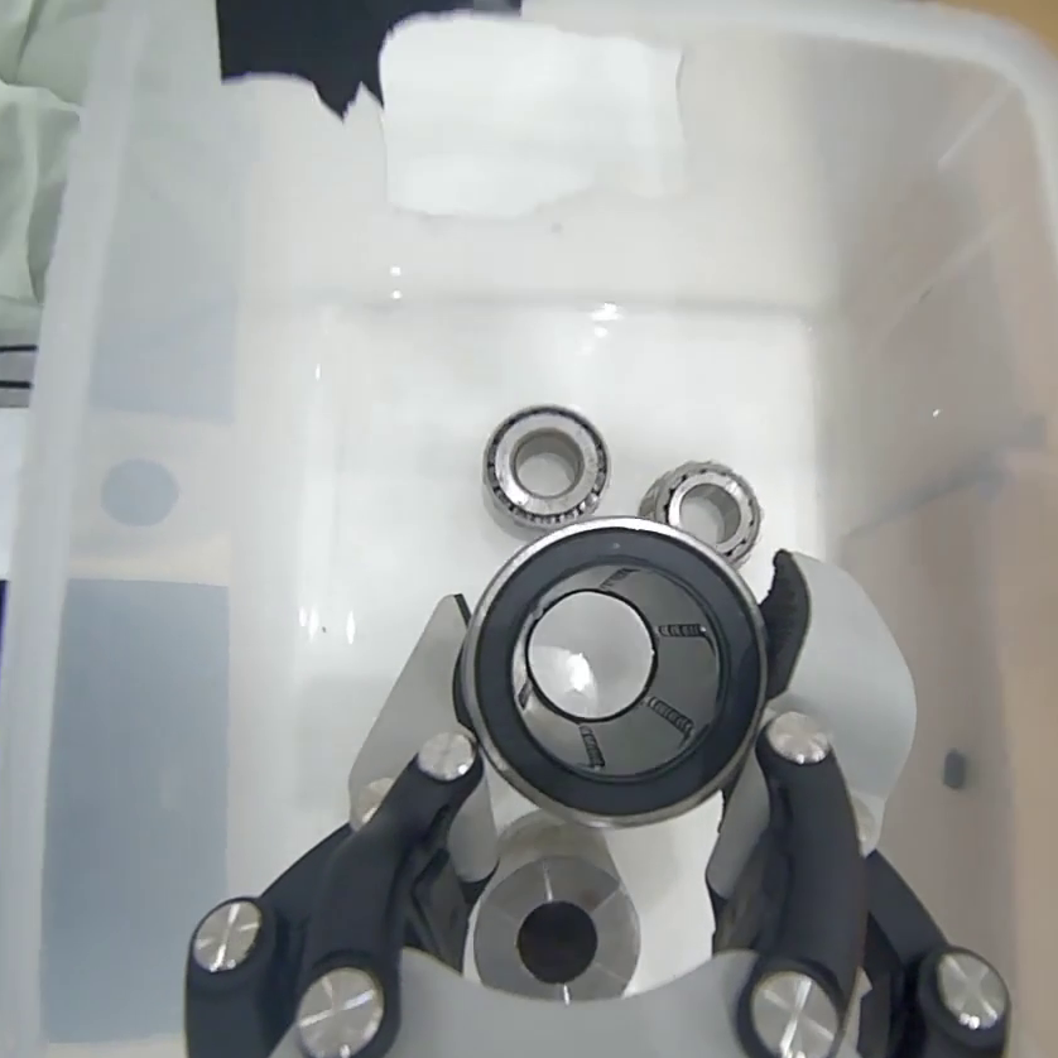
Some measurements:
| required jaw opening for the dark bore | 18 mm |
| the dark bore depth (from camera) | 136 mm |
